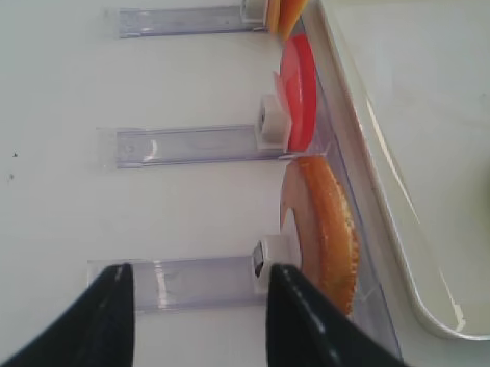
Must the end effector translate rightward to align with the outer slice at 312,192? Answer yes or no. Yes
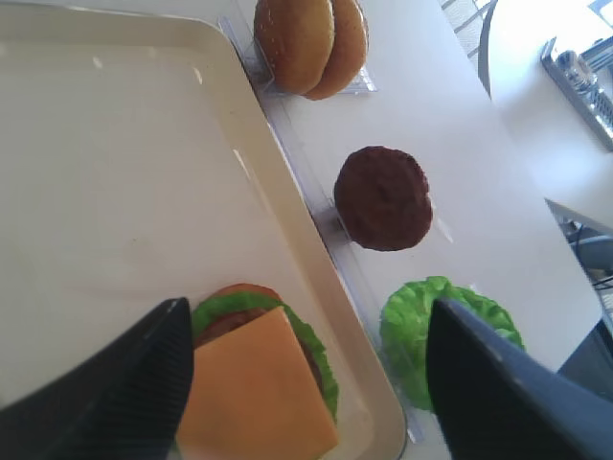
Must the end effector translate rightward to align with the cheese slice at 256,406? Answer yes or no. No
